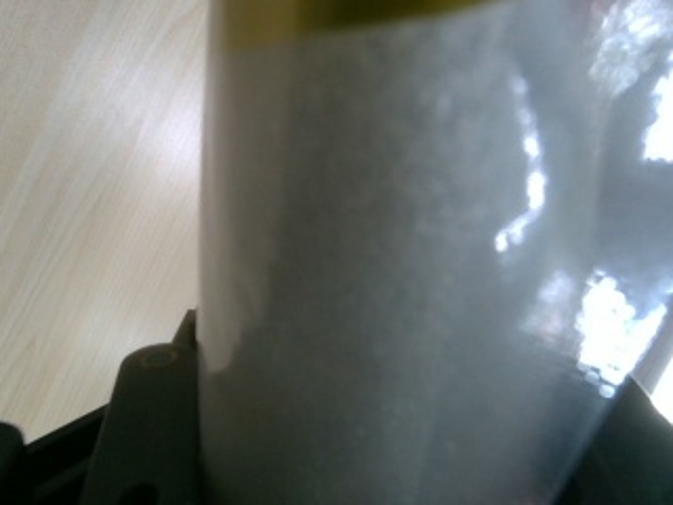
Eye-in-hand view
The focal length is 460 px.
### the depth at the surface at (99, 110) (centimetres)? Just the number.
23.0

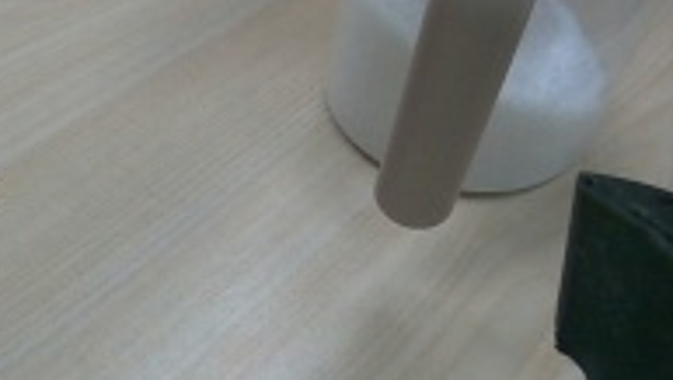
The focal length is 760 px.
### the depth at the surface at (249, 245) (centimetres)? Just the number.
19.4

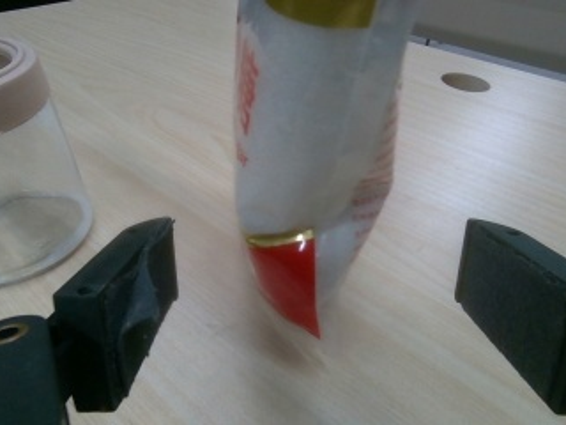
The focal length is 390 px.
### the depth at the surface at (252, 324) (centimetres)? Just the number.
17.1

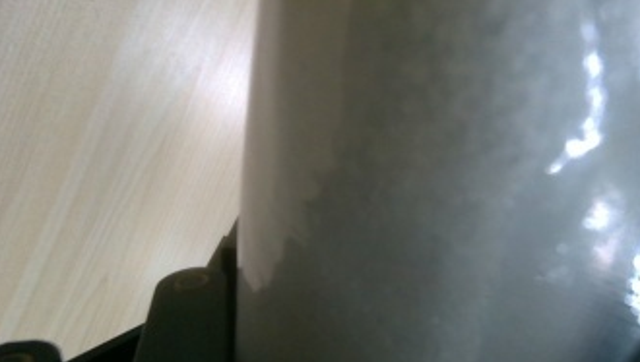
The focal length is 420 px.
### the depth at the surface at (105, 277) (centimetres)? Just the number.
27.9

